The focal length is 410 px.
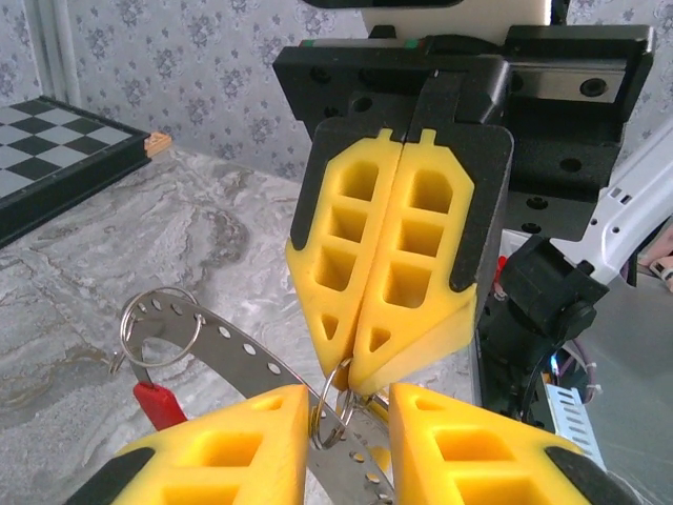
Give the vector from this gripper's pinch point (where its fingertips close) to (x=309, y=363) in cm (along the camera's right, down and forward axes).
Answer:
(-3.2, 7.2, 30.8)

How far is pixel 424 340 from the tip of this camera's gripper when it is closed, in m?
0.024

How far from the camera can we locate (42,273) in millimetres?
406

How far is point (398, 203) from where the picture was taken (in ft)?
0.337

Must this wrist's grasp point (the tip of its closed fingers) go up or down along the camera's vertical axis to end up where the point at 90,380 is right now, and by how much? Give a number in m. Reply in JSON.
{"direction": "down", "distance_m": 0.069}

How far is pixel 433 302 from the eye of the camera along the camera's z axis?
0.096 meters

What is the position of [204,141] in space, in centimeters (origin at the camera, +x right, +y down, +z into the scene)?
(-24.9, -20.2, 74.6)

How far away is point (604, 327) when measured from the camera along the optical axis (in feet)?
1.821

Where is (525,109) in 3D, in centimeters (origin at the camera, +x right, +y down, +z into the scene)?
(5.4, -4.2, 12.1)

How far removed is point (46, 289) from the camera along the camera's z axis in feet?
1.285

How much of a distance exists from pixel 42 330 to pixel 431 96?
15.63 inches

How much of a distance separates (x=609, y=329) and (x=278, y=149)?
22.95 inches

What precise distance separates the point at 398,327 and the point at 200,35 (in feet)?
2.277

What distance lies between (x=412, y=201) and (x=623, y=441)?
1.510 feet

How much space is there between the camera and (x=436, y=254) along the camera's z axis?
9.7cm

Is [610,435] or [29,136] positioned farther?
[29,136]

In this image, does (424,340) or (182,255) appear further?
(182,255)

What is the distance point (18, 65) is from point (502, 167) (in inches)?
32.68

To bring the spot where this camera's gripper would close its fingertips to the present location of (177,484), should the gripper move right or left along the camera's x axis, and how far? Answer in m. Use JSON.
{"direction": "left", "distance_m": 0.025}

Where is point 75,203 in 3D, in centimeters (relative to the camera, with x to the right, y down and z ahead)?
(-32.0, -6.0, 49.1)

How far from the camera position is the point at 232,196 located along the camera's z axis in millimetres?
593

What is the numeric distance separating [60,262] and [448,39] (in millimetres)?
449

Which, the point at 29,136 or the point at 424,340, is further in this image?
the point at 29,136

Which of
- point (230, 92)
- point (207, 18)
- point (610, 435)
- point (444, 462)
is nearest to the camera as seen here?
point (444, 462)

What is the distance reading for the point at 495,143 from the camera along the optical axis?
0.316 ft

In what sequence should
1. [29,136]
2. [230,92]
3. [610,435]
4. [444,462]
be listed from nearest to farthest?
[444,462], [610,435], [29,136], [230,92]

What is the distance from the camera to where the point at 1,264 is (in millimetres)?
402
